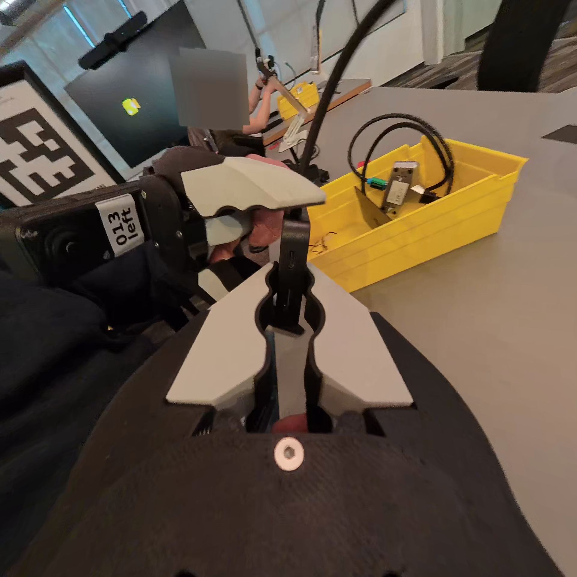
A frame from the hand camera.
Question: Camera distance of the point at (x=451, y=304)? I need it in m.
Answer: 0.307

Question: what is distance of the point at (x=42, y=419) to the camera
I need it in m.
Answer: 0.210

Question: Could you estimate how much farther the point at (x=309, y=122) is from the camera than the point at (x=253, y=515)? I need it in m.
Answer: 1.479

